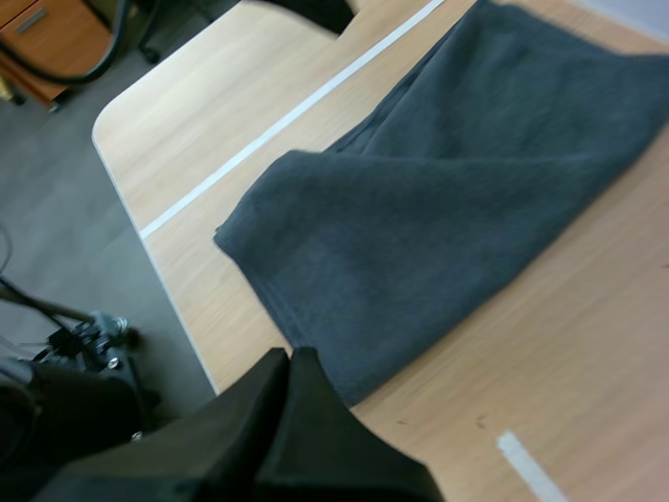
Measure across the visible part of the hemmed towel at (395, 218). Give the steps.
Physical size ≈ 38.6 cm
Endpoints: (273, 318), (603, 50)
Apparent size = √((603 − 273)² + (318 − 50)²) = 425 px
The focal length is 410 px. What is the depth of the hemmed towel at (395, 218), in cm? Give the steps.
Distance = focal length × physical size ÷ apparent size = 410 × 38.6 ÷ 425 = 37.2 cm
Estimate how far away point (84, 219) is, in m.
1.50
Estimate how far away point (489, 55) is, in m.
0.40
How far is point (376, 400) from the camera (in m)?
0.29
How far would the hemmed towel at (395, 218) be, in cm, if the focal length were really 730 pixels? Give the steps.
Distance = focal length × physical size ÷ apparent size = 730 × 38.6 ÷ 425 = 66.3 cm
